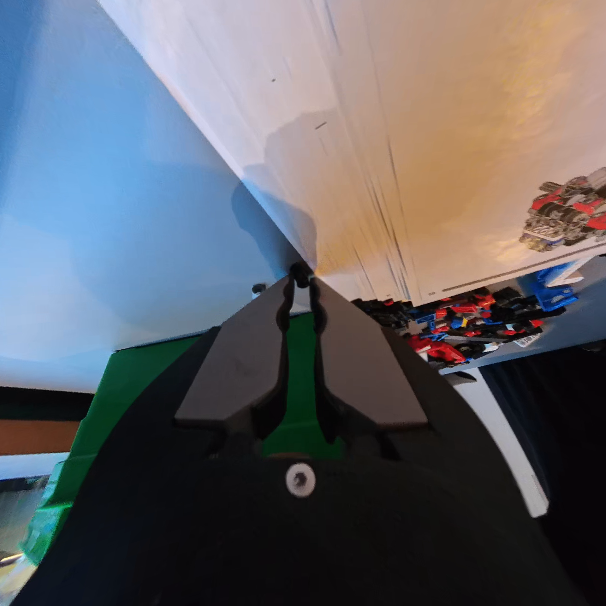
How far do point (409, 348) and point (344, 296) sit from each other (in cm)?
9.1

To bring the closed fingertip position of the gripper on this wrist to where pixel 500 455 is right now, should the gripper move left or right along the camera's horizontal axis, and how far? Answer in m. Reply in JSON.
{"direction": "right", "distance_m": 0.045}

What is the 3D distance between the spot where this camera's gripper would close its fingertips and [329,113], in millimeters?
87

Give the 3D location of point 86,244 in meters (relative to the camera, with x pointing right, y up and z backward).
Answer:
(-0.099, 0.027, -0.116)

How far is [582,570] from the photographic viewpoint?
0.30 m

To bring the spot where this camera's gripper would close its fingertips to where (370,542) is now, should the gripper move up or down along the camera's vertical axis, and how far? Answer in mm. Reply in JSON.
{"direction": "down", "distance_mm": 55}

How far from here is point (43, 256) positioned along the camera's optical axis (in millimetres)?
119

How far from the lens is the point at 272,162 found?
0.297 ft

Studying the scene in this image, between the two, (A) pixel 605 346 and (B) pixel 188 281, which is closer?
(B) pixel 188 281

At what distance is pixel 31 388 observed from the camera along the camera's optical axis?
26.6cm

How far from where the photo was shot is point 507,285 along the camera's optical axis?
0.20 meters

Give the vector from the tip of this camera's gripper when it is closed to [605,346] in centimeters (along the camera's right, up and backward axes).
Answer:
(44.9, -8.0, -22.5)

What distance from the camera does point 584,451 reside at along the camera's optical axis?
13.62 inches

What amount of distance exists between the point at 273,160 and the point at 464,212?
0.277 feet

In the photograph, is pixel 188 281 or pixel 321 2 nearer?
pixel 321 2

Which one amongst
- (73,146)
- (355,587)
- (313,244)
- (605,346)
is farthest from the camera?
(605,346)

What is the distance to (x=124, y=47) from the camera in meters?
0.06

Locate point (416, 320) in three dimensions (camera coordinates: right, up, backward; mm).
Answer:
(96, -15, -215)

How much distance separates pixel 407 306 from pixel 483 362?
32.4cm

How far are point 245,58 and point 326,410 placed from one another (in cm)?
9.6

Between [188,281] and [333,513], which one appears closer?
[333,513]

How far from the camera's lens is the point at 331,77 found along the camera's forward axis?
0.228ft

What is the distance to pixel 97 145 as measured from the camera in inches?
3.26

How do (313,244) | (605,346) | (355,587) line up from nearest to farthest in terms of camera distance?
1. (355,587)
2. (313,244)
3. (605,346)

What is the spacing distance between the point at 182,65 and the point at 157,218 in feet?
0.19

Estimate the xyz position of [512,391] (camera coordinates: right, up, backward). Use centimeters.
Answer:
(38.6, -16.3, -46.8)

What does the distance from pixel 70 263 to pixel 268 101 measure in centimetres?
12.2
